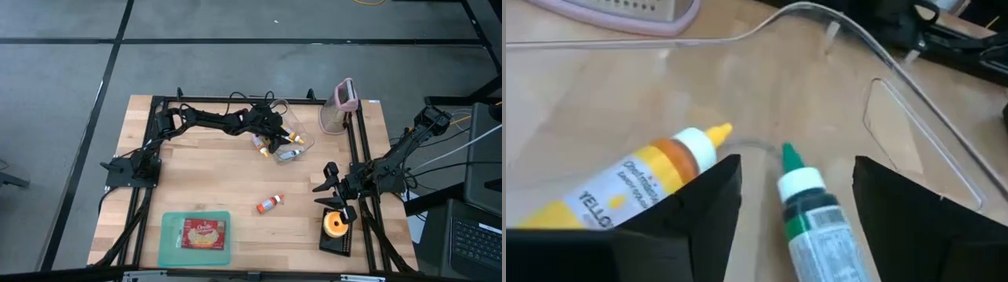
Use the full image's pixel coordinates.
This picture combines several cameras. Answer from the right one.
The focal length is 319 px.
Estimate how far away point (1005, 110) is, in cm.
36.2
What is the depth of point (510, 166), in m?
0.169
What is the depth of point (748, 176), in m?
0.213
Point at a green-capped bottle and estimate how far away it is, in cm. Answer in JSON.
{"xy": [808, 218], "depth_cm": 16.3}
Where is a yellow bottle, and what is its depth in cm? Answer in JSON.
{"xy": [635, 183], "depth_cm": 15.2}
